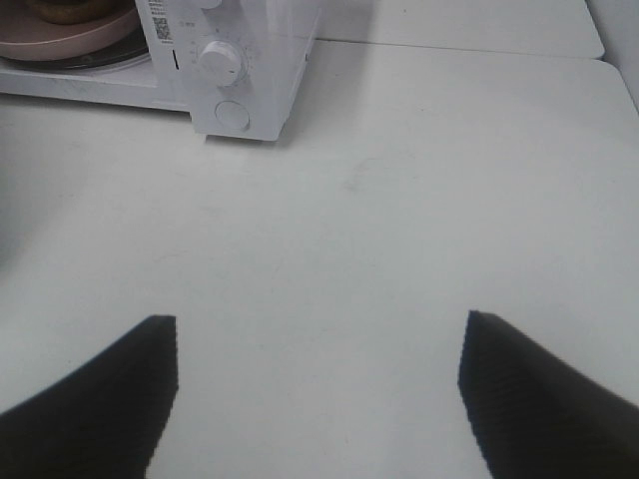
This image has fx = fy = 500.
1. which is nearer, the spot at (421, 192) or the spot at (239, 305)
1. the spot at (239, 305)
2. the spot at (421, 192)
1. the spot at (239, 305)
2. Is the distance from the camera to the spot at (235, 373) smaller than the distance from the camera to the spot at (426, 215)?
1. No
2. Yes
2. Yes
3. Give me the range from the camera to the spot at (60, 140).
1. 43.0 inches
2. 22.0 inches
2. 22.0 inches
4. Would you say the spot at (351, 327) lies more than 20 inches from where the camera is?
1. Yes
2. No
2. No
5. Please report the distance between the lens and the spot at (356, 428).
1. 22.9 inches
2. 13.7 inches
2. 13.7 inches
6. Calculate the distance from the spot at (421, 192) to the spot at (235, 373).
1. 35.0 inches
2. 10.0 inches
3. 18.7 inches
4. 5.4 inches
2. 10.0 inches
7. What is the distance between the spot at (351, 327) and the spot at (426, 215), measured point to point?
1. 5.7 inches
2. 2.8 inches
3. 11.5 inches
1. 5.7 inches
